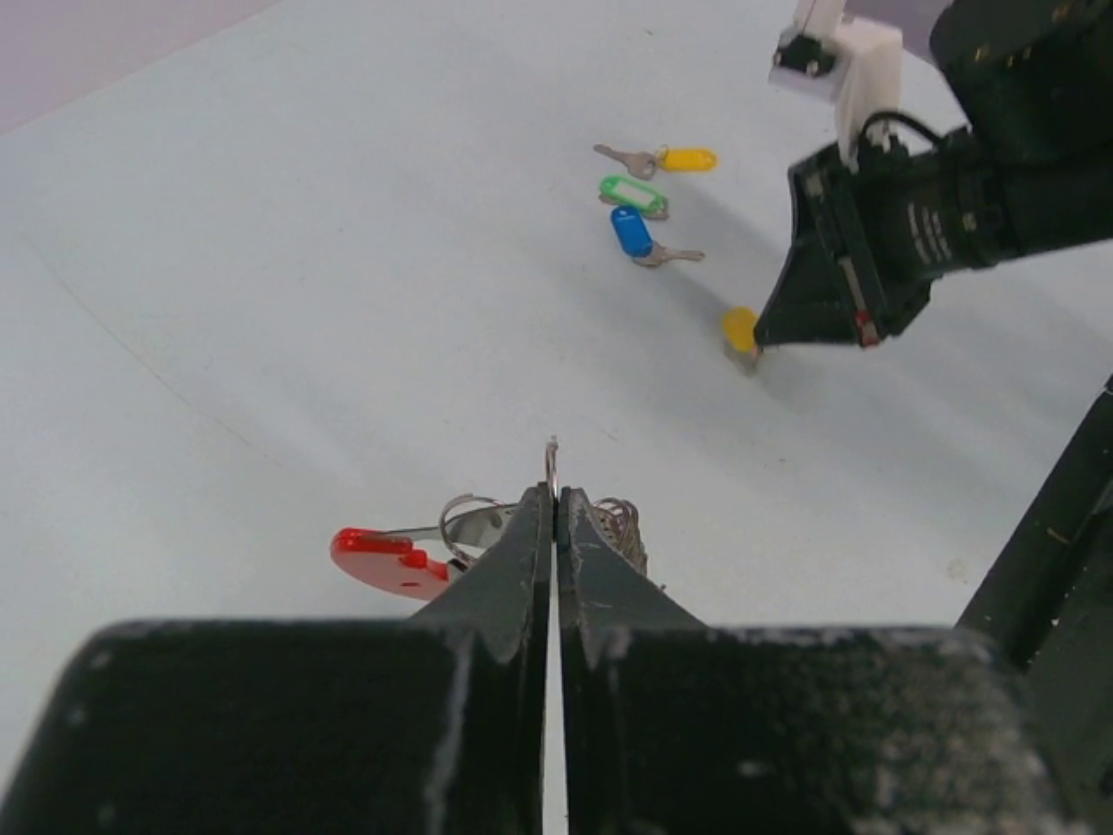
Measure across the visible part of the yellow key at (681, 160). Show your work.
True size ≈ 4.7 cm
Opposite edges: (659, 160), (717, 160)
Size in the image = 717 - 659 = 58 px
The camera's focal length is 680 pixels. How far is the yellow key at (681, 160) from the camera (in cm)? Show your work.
Distance = focal length · true size / size in the image = 680 · 4.7 / 58 = 55.1 cm
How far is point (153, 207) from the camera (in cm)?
47.7
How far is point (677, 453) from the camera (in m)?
0.426
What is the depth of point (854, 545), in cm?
41.0
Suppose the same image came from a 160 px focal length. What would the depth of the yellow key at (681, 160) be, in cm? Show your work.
Distance = focal length · true size / size in the image = 160 · 4.7 / 58 = 13.0 cm
